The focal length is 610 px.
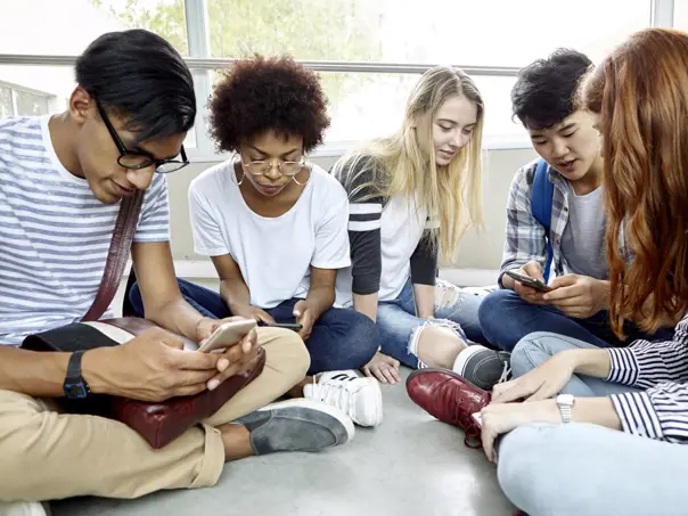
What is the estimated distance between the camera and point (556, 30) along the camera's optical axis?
3121 millimetres

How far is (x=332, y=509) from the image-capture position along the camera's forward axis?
106 cm

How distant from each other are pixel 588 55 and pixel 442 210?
60 cm

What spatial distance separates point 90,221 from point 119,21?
223cm

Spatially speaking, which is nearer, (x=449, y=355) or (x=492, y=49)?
(x=449, y=355)

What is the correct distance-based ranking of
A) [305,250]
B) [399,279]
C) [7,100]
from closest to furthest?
[305,250] < [399,279] < [7,100]

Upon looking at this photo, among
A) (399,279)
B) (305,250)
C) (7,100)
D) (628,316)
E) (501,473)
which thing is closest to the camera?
(501,473)

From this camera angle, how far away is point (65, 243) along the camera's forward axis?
1178mm

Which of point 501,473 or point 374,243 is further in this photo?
point 374,243

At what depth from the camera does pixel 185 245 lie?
2.99m

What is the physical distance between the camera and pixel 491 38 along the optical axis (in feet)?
10.1

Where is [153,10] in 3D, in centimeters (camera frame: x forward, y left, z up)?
(299, 93, 120)

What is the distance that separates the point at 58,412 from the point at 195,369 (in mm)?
267

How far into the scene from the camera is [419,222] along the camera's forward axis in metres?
1.88

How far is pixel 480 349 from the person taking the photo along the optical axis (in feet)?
5.20

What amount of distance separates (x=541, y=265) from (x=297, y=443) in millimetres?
879

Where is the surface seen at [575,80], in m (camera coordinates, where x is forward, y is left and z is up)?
(1.43, -0.55, 0.42)

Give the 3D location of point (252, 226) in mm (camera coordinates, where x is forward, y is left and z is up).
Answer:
(1629, 244, 85)

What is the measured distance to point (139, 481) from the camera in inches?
41.1

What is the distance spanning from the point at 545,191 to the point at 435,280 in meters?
0.51

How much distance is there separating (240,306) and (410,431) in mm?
549

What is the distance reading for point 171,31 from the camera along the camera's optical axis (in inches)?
118

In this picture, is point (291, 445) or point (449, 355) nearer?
point (291, 445)
